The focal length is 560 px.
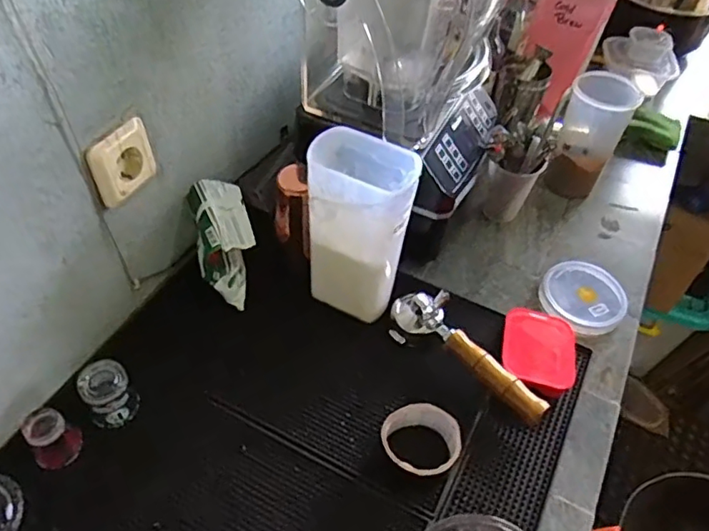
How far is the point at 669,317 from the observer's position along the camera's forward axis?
1.499 metres

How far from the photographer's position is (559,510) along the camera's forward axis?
617 mm

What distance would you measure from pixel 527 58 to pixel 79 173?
28.42 inches

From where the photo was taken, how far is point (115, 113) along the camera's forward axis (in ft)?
1.894

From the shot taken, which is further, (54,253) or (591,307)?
(591,307)

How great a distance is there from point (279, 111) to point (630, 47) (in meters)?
0.725

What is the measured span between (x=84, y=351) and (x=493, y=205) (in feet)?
2.019

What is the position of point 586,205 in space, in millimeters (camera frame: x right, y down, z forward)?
(384, -99, 931)

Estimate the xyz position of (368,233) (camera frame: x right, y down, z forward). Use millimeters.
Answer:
(16, -36, 630)

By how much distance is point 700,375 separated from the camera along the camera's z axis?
1.545m

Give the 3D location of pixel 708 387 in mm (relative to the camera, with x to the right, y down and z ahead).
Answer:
(980, 339, 1555)

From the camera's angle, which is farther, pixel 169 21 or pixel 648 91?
pixel 648 91

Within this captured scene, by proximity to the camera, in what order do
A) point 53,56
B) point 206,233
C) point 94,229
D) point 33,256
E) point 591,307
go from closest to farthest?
1. point 53,56
2. point 33,256
3. point 94,229
4. point 206,233
5. point 591,307

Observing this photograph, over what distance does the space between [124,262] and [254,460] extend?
0.282 meters

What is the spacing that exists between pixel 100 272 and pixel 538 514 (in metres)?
0.560

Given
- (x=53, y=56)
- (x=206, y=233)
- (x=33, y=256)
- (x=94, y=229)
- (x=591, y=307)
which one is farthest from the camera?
(x=591, y=307)

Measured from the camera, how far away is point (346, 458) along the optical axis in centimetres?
63.2

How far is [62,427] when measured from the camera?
586 mm

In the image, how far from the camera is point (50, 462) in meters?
0.592

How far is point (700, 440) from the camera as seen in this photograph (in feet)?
5.276

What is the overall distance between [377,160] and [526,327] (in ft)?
0.973

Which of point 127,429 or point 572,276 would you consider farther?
point 572,276

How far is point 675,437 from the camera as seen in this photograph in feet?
5.308
